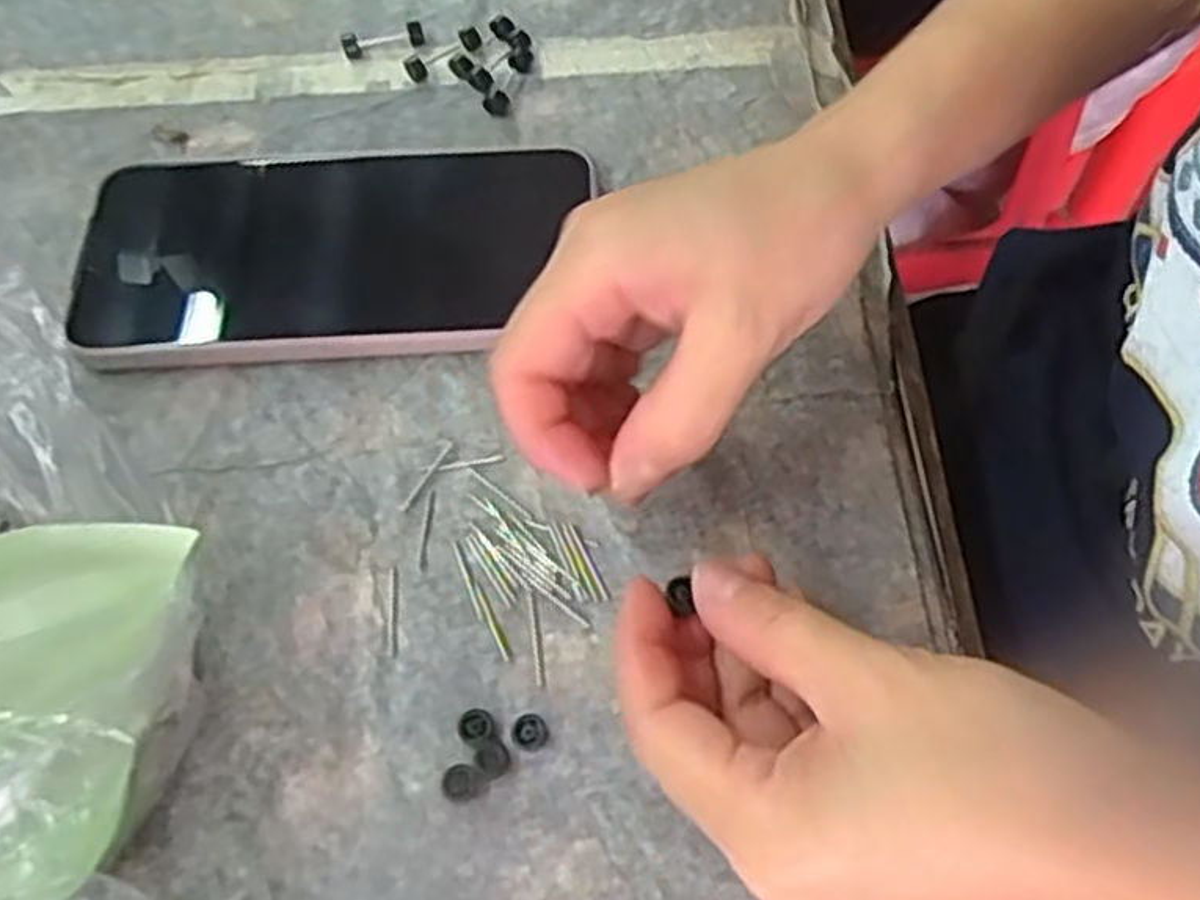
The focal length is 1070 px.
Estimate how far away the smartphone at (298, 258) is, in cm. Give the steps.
Opposite edges: (76, 268), (556, 242)
True size across the view ≈ 15.8 cm
Size in the image = √((556 − 76)² + (268 − 242)²) = 481 px
Depth = focal length × true size / size in the image = 1070 × 15.8 / 481 = 35.1 cm
